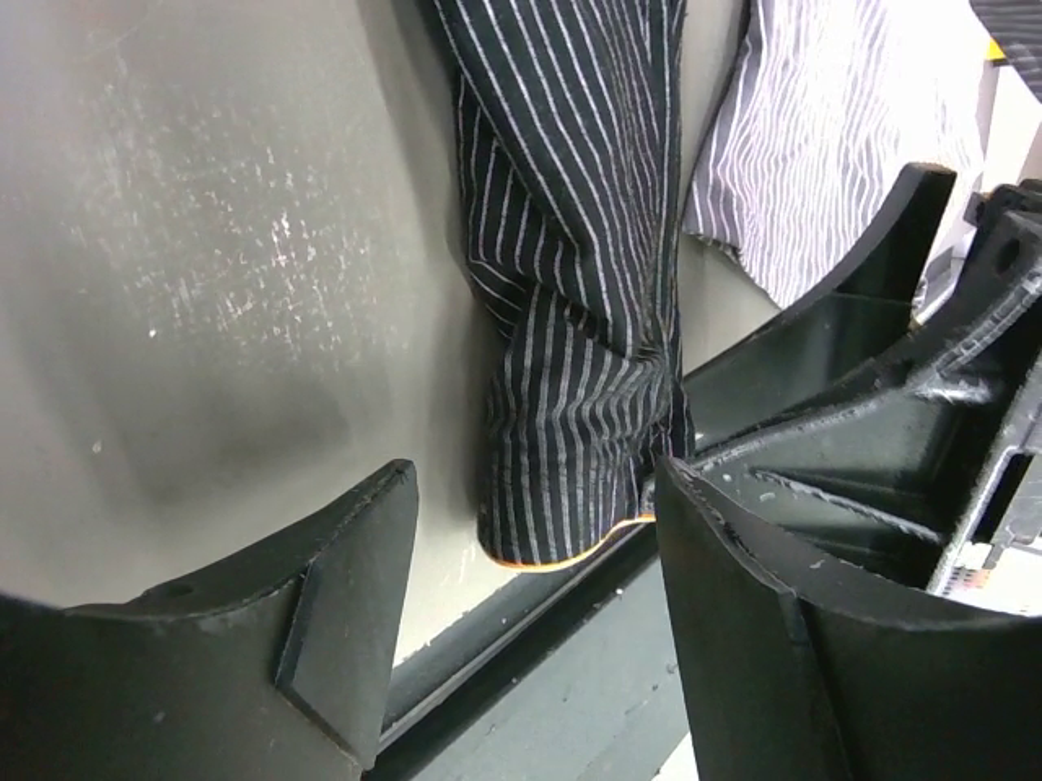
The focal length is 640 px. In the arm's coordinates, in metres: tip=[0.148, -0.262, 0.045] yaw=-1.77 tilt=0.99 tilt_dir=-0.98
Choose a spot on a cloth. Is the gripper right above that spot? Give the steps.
Cloth: at (565, 93)
Where the gripper would land: (438, 441)
Error right in the picture ≈ 0.015 m
Error up in the picture ≈ 0.085 m
Picture right, in the arm's axes = (cos(yaw), sin(yaw)) = (cos(-1.77), sin(-1.77)) = (-0.198, -0.980)
Picture up, in the arm's axes = (-sin(yaw), cos(yaw)) = (0.980, -0.198)
Move = error right × picture right + error up × picture up = 0.015 × (-0.198, -0.980) + 0.085 × (0.980, -0.198) = (0.080, -0.032) m
New position = tip + move = (0.148, -0.262) + (0.080, -0.032) = (0.228, -0.294) m
Length of the move = √(0.080² + (-0.032)²) = 0.086 m
Lined up (within 0.02 m)? 0.086 ≥ 0.02, so no
